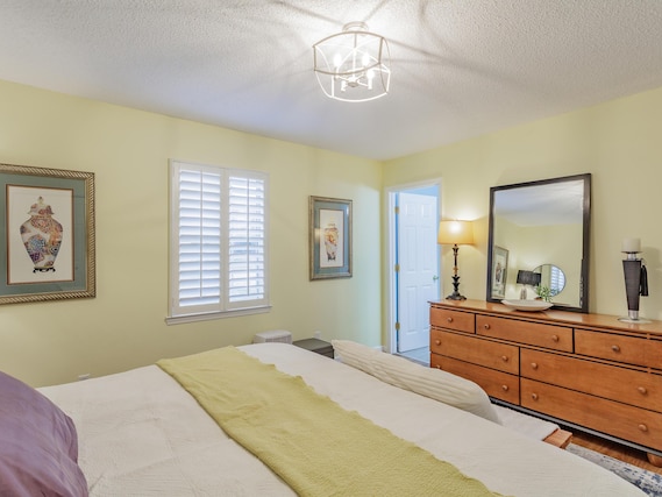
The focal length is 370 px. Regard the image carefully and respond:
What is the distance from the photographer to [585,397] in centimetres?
259

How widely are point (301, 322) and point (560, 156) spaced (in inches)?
118

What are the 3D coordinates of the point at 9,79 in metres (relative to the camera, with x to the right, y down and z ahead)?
(-2.22, -1.17, 2.53)

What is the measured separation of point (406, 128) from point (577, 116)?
1.42 m

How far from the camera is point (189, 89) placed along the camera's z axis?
8.78 ft

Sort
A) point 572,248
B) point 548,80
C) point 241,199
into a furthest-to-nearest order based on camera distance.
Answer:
point 241,199
point 572,248
point 548,80

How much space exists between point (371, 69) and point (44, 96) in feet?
7.97

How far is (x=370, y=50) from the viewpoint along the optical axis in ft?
7.16

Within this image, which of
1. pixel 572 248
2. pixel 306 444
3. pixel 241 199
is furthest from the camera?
pixel 241 199

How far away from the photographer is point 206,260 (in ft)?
11.3

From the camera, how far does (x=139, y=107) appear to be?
3.04 metres

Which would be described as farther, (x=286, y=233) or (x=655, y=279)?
(x=286, y=233)

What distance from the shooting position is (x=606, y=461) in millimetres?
2364

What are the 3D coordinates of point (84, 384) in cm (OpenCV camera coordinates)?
(-126, 70, 188)

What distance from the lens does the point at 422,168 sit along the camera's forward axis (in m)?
4.38

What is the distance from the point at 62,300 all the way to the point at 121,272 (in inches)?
17.4

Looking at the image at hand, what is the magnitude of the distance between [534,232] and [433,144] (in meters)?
1.46

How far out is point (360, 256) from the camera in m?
4.67

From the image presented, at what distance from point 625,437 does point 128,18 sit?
3.85 m

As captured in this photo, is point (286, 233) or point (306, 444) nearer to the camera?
point (306, 444)

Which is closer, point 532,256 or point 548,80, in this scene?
point 548,80

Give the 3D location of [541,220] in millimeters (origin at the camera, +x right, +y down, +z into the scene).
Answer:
(1880, -249, 3280)

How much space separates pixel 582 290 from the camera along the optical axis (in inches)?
119
